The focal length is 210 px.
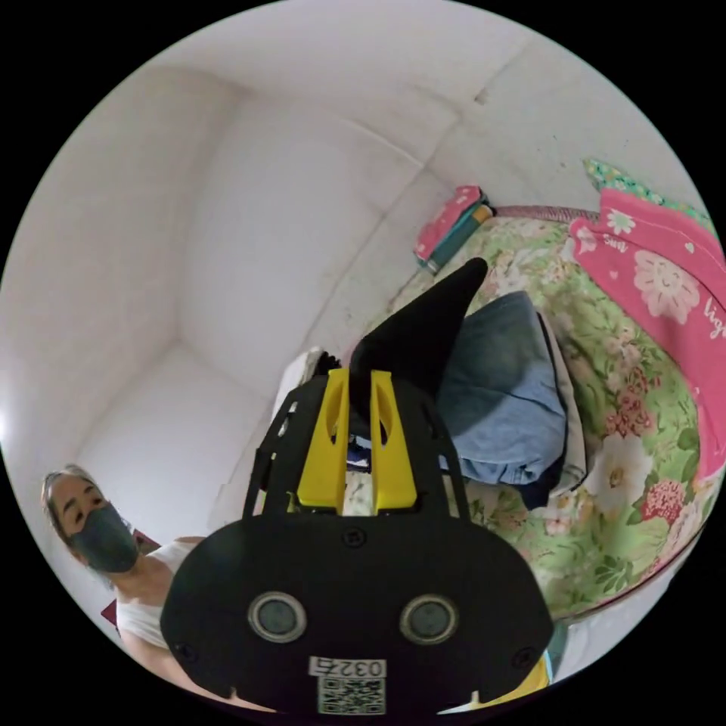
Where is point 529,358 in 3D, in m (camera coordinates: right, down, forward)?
(0.156, -0.011, 0.162)

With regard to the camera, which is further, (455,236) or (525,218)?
(455,236)

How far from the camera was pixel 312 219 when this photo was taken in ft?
3.144

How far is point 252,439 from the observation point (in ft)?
5.442

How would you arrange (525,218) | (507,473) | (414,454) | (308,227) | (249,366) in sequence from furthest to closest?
(249,366) → (308,227) → (525,218) → (507,473) → (414,454)

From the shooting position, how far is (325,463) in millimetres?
69

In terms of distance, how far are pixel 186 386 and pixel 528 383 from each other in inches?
90.34

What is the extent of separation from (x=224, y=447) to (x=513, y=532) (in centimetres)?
193.9

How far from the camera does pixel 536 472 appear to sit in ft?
0.370

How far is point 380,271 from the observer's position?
1.073m

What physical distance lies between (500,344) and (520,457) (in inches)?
4.50

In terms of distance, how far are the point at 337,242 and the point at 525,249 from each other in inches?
35.70

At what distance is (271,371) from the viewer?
1.647m

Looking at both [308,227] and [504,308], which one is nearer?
[504,308]

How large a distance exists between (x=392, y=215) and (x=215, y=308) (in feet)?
4.581

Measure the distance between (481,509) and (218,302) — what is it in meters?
1.807

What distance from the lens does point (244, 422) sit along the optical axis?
1.725 meters

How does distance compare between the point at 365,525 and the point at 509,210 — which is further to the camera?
the point at 509,210

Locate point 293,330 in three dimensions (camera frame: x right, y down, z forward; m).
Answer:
(-0.461, -0.270, 1.373)

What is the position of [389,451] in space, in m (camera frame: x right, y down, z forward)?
(0.010, 0.029, 0.074)

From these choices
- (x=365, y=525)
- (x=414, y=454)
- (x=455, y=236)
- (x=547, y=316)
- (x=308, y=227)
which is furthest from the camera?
(x=308, y=227)

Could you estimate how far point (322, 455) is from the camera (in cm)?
7.1

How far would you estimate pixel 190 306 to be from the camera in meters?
1.416
